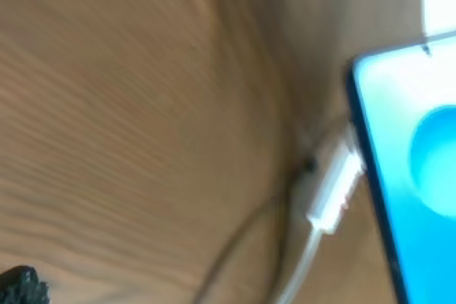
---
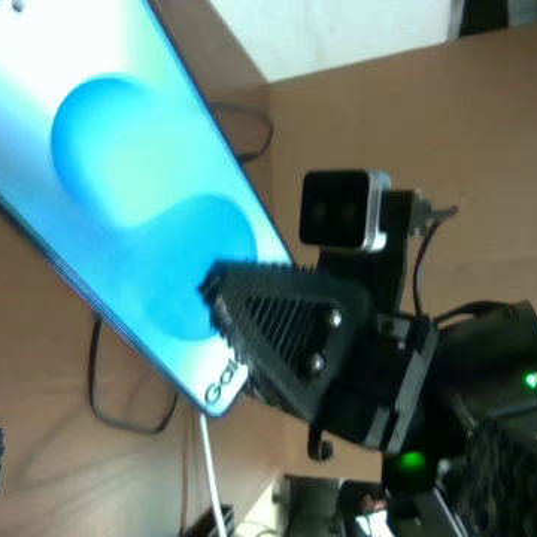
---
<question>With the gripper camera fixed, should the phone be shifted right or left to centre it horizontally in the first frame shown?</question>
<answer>left</answer>
